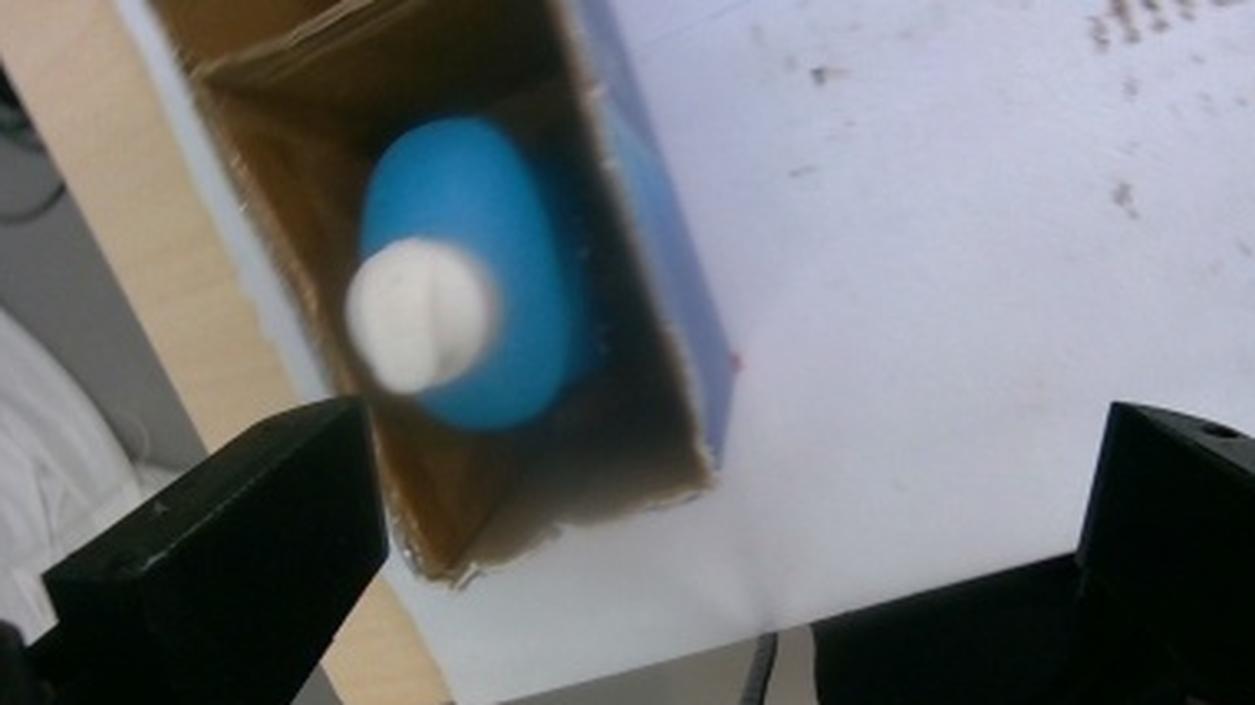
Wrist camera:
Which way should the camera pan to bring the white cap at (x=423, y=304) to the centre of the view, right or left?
left
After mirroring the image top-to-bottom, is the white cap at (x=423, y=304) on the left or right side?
left
